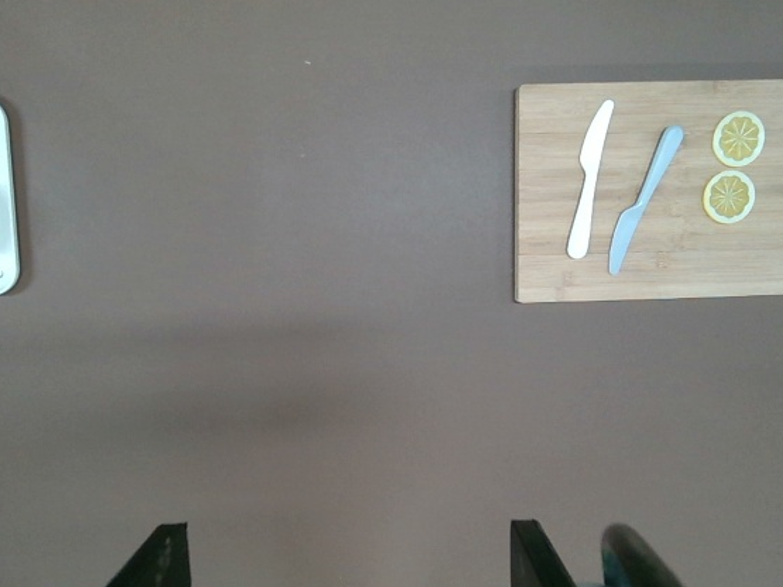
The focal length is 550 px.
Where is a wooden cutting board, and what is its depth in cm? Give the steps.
Location: (684, 254)
Opposite edges: (663, 83), (667, 297)
Span in pixels = √((667 − 663)² + (297 − 83)²) = 214 px
Real span ≈ 24.0 cm
Distance from the camera = focal length × real span / span in pixels = 550 × 24.0 / 214 = 61.7 cm
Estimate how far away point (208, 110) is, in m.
0.597
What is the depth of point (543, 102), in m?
0.599
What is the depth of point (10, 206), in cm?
60.2
